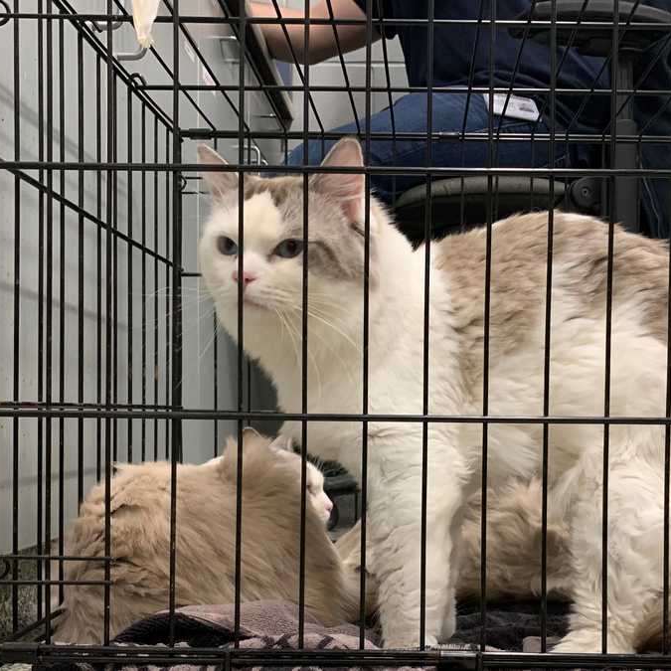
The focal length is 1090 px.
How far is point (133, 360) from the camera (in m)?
1.18
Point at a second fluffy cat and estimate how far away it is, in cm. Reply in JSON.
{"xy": [527, 532], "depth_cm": 101.6}
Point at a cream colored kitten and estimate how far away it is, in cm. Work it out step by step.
Location: (201, 541)
Opposite edges: (65, 565), (320, 524)
Apparent span = √((320 − 65)² + (565 − 524)²) = 258 px
Real span ≈ 20.1 cm
Depth = focal length × real span ÷ apparent span = 1090 × 20.1 ÷ 258 = 84.9 cm
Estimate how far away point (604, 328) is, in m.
0.85
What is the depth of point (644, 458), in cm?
81.5
